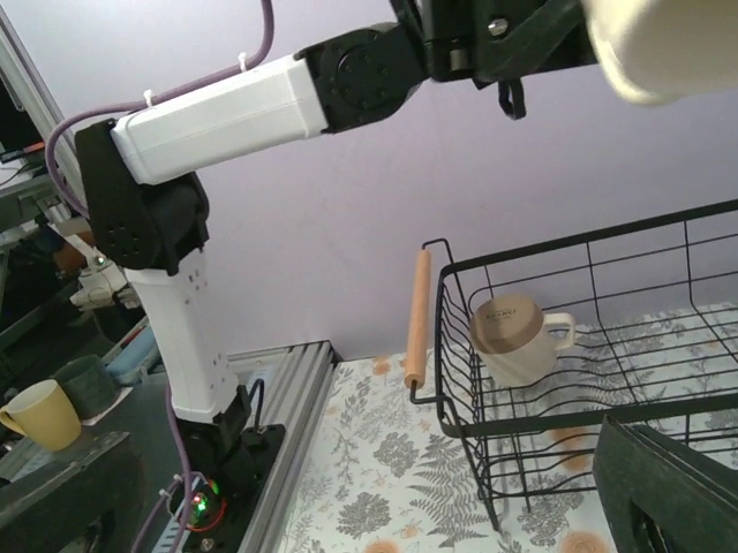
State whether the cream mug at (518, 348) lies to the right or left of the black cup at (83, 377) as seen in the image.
right
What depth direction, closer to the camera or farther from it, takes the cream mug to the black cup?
farther
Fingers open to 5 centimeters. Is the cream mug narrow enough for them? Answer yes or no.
no
